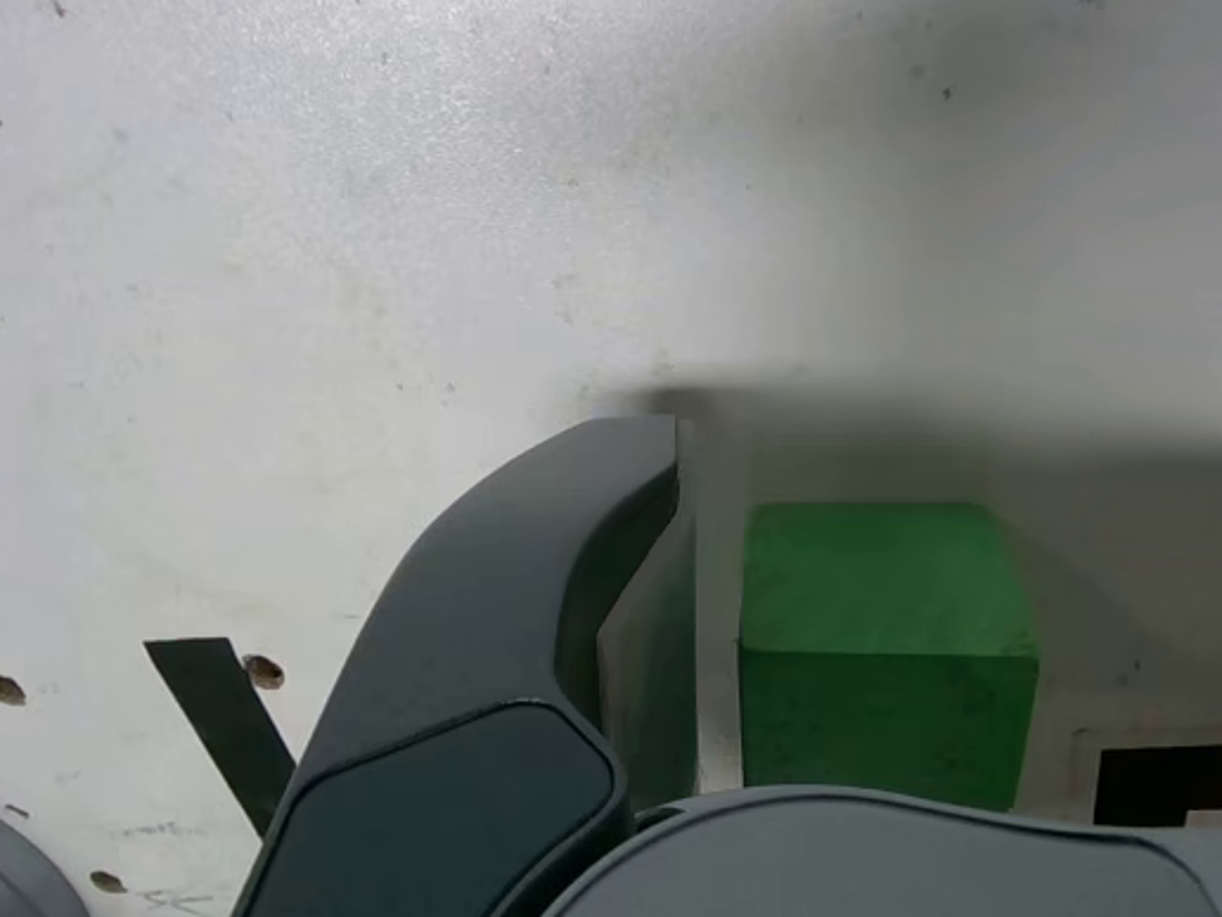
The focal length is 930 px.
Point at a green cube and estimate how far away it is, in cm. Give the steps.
Pixel: (886, 614)
Edges: (742, 657), (1036, 657)
Size in the image = 1036 - 742 = 294 px
Actual size ≈ 3.6 cm
Distance = focal length · actual size / size in the image = 930 · 3.6 / 294 = 11.4 cm
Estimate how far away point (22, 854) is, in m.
0.232
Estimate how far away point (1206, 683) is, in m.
0.162
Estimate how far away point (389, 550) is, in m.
0.169
